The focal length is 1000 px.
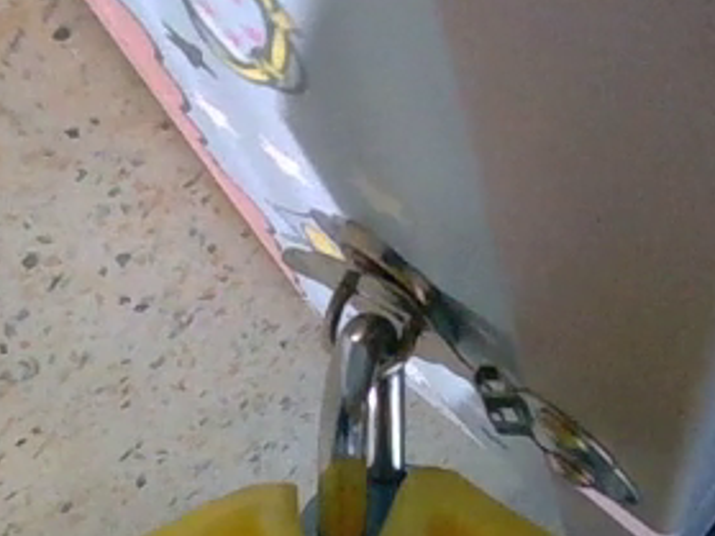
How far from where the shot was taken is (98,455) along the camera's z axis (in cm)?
16.9

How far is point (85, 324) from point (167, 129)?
0.032 meters

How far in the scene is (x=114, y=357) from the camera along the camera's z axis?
0.155 metres

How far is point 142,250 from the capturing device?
143 mm

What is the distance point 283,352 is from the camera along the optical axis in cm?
19.7

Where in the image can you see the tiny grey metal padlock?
[370,403]

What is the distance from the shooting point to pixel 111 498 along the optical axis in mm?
181

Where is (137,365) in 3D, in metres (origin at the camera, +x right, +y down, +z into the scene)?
(-0.035, 0.015, 0.161)

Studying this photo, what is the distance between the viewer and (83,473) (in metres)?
0.169

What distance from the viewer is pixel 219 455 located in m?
0.204

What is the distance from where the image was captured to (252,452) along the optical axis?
0.705 ft

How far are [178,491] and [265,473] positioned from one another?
0.030 metres

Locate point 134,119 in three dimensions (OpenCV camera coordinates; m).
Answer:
(-0.028, -0.019, 0.125)
